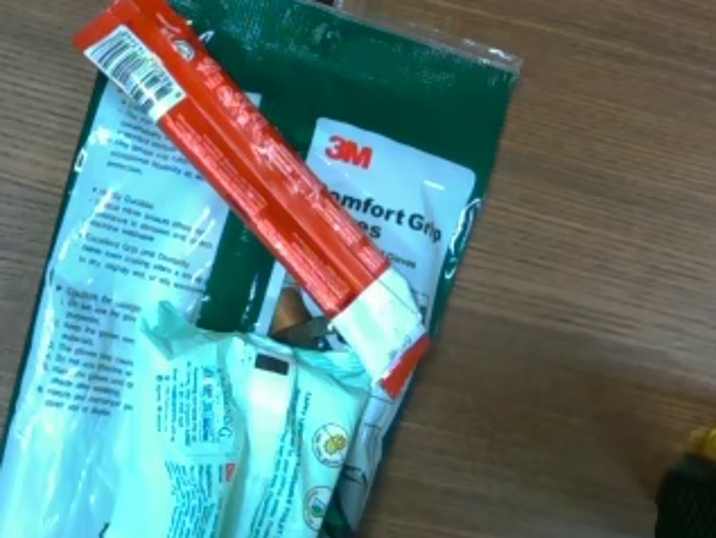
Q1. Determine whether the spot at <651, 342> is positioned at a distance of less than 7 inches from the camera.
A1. no

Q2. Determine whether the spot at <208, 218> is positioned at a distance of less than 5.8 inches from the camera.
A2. no

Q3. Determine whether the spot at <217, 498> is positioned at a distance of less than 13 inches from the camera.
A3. yes

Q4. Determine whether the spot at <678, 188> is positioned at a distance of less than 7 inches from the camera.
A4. no

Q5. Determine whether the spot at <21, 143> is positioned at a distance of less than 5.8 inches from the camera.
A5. no

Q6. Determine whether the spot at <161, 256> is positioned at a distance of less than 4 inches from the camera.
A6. no

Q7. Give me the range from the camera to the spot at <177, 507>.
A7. 8.2 inches

